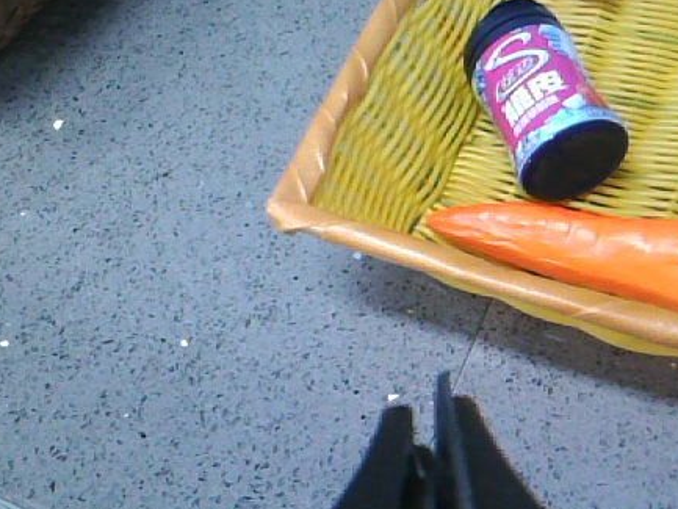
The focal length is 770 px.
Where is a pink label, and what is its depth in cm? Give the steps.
Pixel: (545, 99)
Opposite edges: (489, 107), (577, 59)
Size in the image = sqrt((577 - 489)**2 + (107 - 59)**2) = 100 px
Real size ~ 4.1 cm
Depth = focal length * real size / size in the image = 770 * 4.1 / 100 = 31.6 cm
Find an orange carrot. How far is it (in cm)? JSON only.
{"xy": [625, 262], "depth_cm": 28.3}
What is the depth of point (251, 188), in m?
0.357
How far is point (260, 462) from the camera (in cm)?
28.5
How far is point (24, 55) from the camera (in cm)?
41.0
